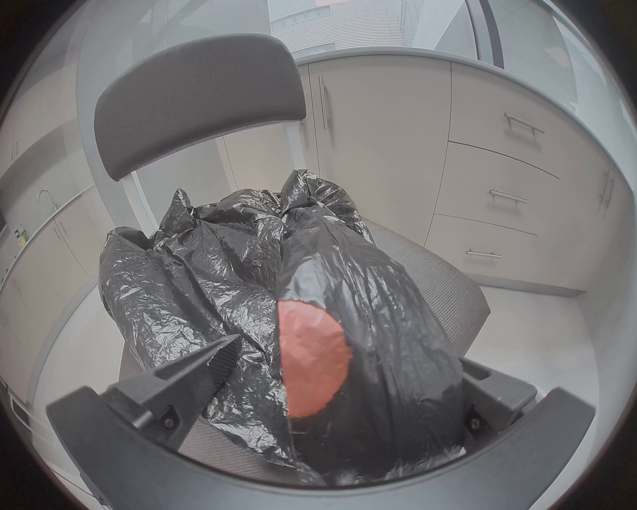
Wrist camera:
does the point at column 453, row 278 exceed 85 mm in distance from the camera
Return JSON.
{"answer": true}

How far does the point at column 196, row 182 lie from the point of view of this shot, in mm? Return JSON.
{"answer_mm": 516}

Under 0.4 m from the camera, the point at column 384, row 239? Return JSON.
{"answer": true}

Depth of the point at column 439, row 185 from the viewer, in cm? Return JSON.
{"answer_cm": 41.8}

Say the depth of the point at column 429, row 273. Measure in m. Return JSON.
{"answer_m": 0.150}

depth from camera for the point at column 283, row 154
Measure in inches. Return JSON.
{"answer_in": 20.1}

